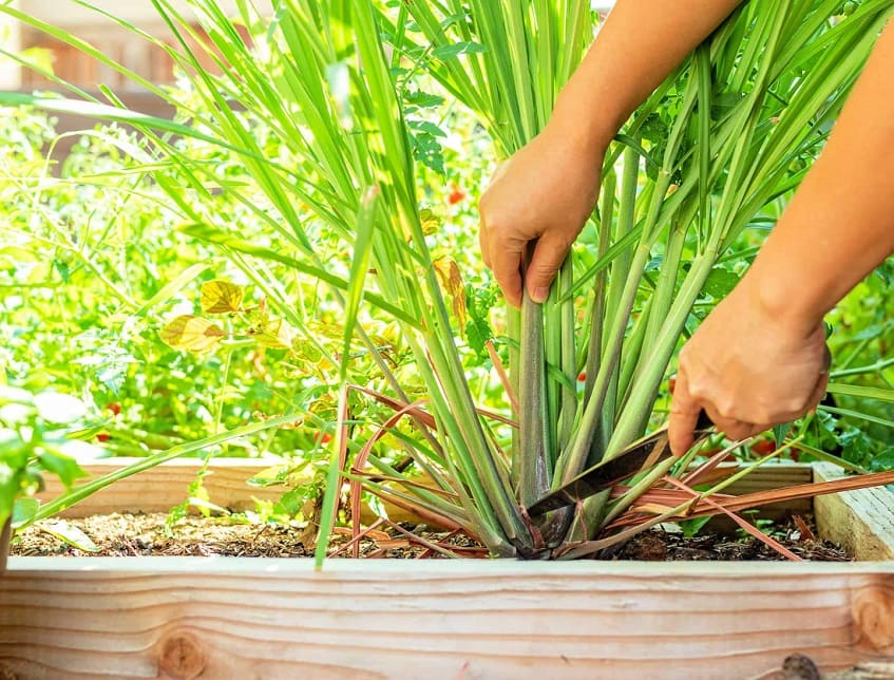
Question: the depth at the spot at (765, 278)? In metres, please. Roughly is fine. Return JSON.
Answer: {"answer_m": 1.02}

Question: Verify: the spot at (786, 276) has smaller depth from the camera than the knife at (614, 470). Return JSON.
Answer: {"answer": true}

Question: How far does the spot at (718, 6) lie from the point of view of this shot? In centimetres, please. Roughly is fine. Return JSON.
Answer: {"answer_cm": 112}

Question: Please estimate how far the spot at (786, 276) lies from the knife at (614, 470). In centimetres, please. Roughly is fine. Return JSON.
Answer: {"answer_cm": 24}

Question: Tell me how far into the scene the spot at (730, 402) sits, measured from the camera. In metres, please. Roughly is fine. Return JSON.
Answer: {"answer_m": 1.09}

